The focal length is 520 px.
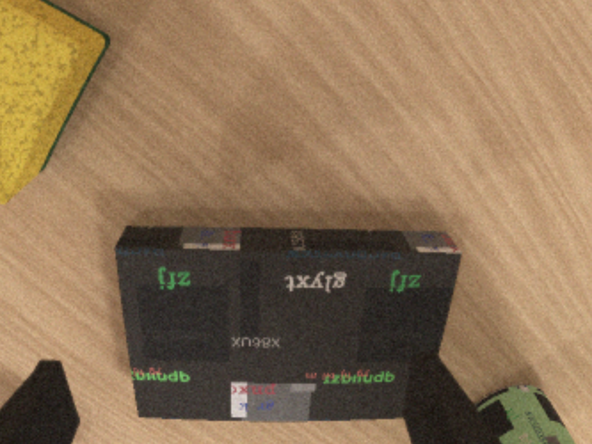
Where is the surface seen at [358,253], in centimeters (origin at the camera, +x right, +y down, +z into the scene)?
(2.2, 1.1, 18.1)

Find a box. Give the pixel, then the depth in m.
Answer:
[280, 318], 0.190 m

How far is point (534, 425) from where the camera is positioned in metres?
0.209

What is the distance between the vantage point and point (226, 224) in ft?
0.640

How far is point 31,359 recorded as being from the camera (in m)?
0.214

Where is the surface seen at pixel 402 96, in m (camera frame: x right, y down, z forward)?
(0.038, -0.044, 0.180)

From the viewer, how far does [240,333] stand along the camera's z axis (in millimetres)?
191

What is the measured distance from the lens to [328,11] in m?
0.167

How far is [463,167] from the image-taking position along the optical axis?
19.3cm

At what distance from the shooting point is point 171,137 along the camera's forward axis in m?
0.180

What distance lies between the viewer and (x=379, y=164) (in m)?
0.190
